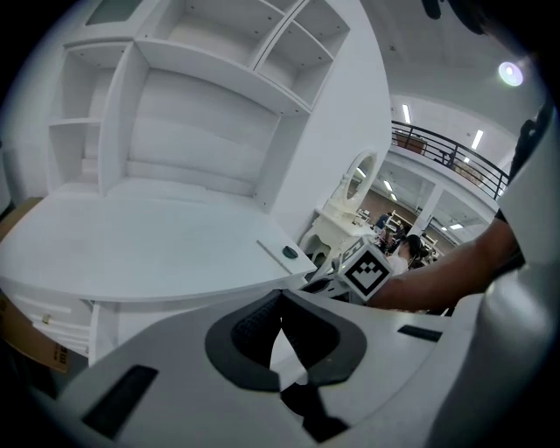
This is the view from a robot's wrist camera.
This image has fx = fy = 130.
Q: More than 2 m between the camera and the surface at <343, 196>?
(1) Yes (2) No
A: 2
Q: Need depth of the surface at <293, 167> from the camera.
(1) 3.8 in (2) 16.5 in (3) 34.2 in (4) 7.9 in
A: 3
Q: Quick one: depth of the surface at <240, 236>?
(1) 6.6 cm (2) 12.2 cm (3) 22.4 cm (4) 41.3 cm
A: 4
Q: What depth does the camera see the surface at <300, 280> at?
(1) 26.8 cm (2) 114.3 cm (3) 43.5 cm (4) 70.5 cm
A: 3
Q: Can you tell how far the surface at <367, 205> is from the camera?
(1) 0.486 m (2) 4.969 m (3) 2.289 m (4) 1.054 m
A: 2
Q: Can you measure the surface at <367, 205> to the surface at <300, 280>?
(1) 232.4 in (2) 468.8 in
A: 1
